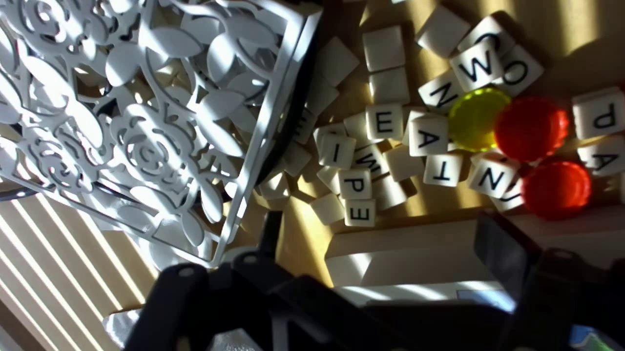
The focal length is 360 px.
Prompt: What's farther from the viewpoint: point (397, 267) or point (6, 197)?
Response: Point (6, 197).

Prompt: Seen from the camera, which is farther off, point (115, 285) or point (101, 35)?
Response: Point (115, 285).

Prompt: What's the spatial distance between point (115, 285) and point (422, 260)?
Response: 273 millimetres.

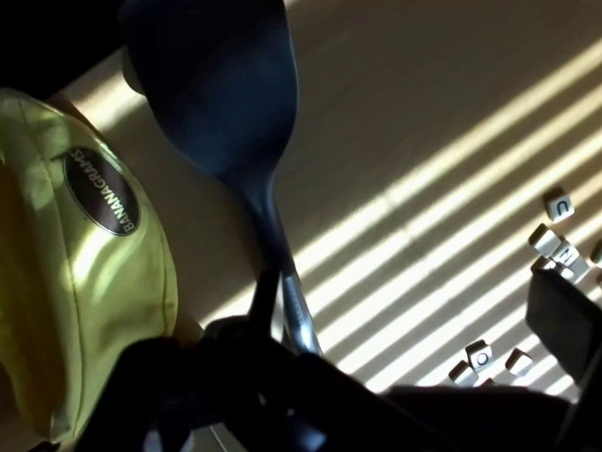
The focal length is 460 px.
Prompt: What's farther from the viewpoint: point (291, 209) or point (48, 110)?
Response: Point (291, 209).

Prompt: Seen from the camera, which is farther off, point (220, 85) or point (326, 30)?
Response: Point (326, 30).

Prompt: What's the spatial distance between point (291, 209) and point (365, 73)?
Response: 103 millimetres.

